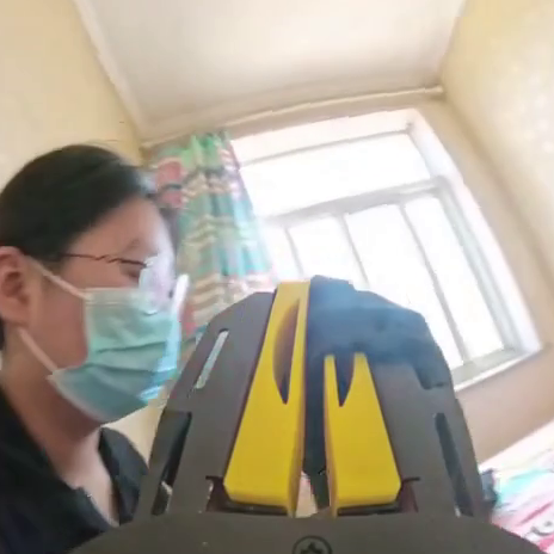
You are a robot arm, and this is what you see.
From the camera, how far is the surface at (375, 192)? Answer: 235.0cm.
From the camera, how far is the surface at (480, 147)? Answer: 218.5cm.
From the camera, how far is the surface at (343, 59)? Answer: 217.8cm.
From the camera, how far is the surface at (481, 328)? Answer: 197.2cm.
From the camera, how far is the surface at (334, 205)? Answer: 233.4cm.
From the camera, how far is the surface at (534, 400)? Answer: 151.2cm.
